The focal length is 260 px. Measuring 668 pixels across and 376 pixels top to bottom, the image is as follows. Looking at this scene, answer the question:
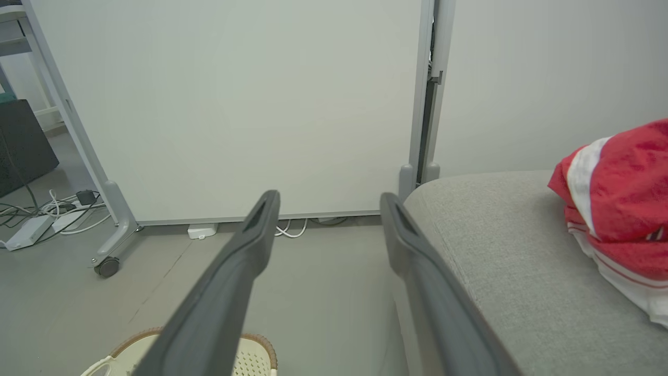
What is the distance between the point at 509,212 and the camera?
0.343m

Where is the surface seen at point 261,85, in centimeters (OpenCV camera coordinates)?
(-18.6, -26.5, 67.0)

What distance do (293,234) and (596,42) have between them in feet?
3.309

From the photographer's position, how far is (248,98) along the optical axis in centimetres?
68.7

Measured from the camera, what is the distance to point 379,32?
0.607 meters

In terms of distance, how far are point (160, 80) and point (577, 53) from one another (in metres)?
1.079

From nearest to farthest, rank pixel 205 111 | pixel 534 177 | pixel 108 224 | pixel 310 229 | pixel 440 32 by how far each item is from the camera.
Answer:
pixel 534 177 → pixel 440 32 → pixel 205 111 → pixel 310 229 → pixel 108 224

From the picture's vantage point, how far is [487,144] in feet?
2.422

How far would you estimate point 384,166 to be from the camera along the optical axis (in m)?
0.781

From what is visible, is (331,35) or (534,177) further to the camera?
(331,35)

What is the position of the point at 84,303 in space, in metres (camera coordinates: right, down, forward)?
(-0.701, 0.333, 0.687)

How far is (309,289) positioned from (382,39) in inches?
26.30

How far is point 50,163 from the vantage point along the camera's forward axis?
169.1cm

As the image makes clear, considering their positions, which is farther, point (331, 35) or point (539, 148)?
point (539, 148)

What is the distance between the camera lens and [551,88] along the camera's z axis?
0.654m

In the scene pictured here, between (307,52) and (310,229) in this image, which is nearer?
(307,52)

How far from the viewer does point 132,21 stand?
0.597 meters

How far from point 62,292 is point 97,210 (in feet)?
1.731

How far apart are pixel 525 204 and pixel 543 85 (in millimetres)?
508

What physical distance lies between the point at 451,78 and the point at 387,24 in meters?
0.214

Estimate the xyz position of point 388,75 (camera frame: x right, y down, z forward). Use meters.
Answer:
(0.145, -0.285, 0.654)

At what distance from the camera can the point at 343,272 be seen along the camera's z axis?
0.735m

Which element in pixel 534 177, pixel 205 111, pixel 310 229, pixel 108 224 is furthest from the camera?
pixel 108 224
